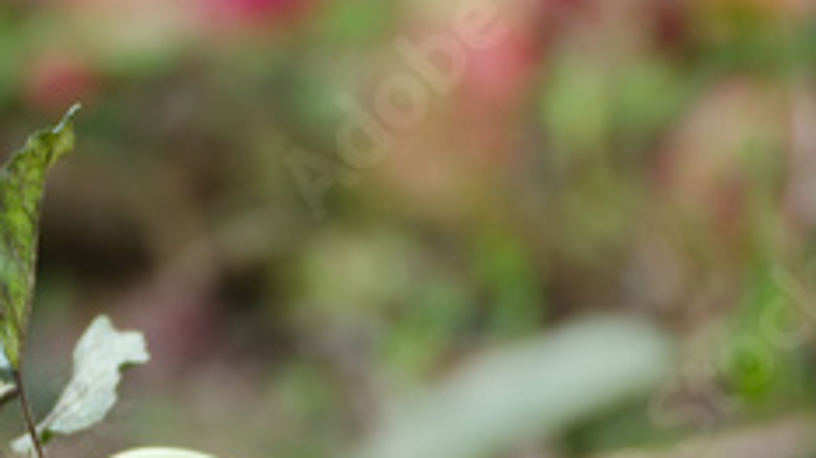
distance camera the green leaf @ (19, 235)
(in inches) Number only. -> 24.0
